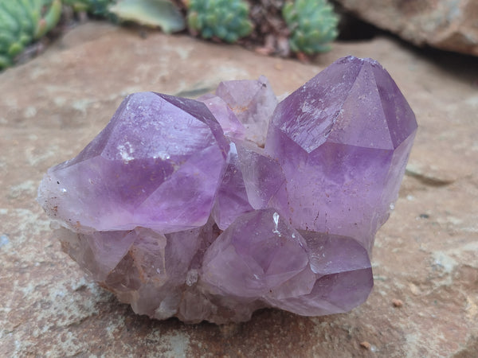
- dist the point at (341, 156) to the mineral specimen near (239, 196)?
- about 31mm
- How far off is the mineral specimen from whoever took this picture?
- about 212mm
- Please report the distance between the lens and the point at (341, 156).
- about 209mm
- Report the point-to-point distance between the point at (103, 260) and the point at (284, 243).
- about 52mm
